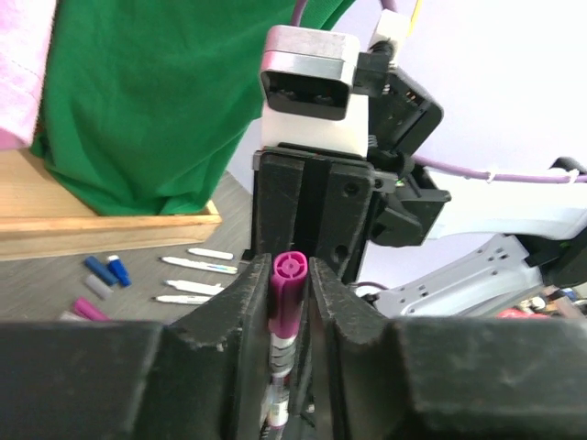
(1) Work out how far point (279, 227) is from the camera's viewpoint.
Solution: Around 18.9 centimeters
(2) Work out how far point (152, 121) is from the camera's viewpoint.
Solution: Around 40.0 centimeters
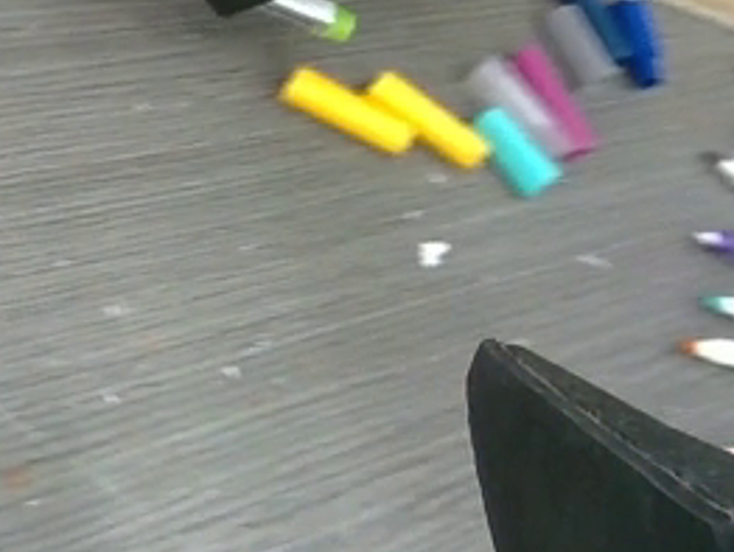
(3) Work out how far point (43, 430) is from the camera's viewpoint.
Solution: Around 24.5 centimeters
(4) Work out how far point (631, 166) is from the camera's viewpoint.
Solution: Around 40.4 centimeters
